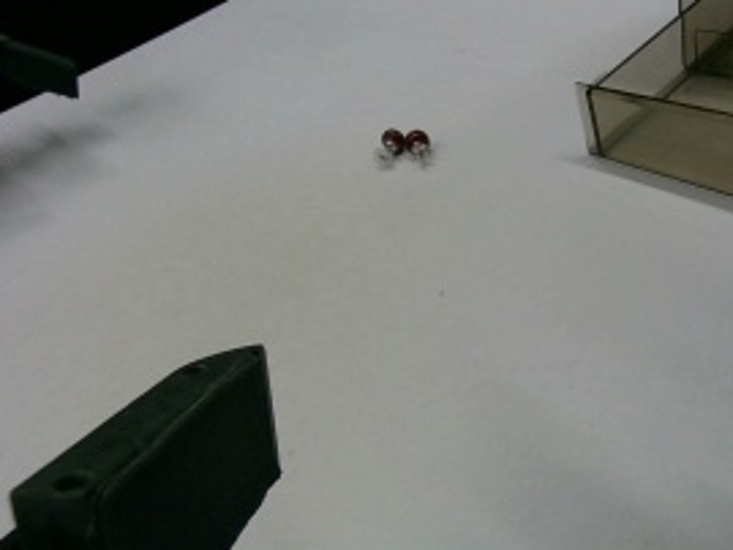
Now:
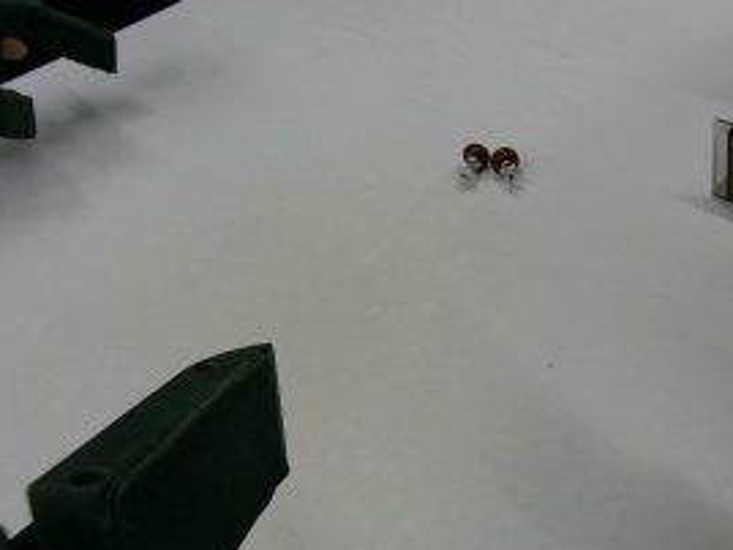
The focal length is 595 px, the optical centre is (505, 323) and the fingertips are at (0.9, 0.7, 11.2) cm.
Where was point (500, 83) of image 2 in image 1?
[419, 83]
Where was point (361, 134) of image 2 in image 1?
[297, 135]
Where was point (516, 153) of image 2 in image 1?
[426, 134]
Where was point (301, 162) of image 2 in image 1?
[245, 162]
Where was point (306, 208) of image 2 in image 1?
[248, 198]
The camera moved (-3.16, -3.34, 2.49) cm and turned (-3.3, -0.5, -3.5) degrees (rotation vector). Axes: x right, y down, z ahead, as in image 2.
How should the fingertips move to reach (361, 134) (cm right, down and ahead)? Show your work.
Same point in image 1: (297, 135)
Lens distortion: small
With the camera's turn undone = (297, 135) rotated by (3.3, 0.5, 3.5) degrees = (312, 85)
Shift in x = 312 - 361 = -49 px
Pixels from centre = 312 - 505 = -193 px
Depth = (focal length * move right - pixels from centre * move ahead) / shift = (595 * (-3.16) - (-193) * 2.49) / (-49) = (-1880.2 - (-480.57)) / (-49) = -1399.63 / (-49) = 28.6 cm
Right of the camera = (x - centre x) * depth / focal length = (361 - 505) * 28.6 / 595 = -6.9 cm
Down from the camera = (y - centre y) * depth / focal length = (134 - 323) * 28.6 / 595 = -9.1 cm
Offset = (right, down, depth) - fingertips = (-6.9, -9.1, 28.6) - (0.9, 0.7, 11.2) = (-7.8, -9.8, 17.4) cm
Between the fingers? no
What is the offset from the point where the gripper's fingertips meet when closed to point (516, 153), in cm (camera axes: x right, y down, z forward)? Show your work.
Same point in image 1: (426, 134)
Lens distortion: small
With the camera's turn undone = (426, 134) rotated by (3.3, 0.5, 3.5) degrees = (443, 91)
Shift in x = 443 - 516 = -73 px
Pixels from centre = 443 - 505 = -62 px
Depth = (focal length * move right - pixels from centre * move ahead) / shift = (595 * (-3.16) - (-62) * 2.49) / (-73) = (-1880.2 - (-154.38)) / (-73) = -1725.82 / (-73) = 23.6 cm
Right of the camera = (x - centre x) * depth / focal length = (516 - 505) * 23.6 / 595 = 0.4 cm
Down from the camera = (y - centre y) * depth / focal length = (153 - 323) * 23.6 / 595 = -6.7 cm
Offset = (right, down, depth) - fingertips = (0.4, -6.7, 23.6) - (0.9, 0.7, 11.2) = (-0.5, -7.4, 12.4) cm
Between the fingers? no
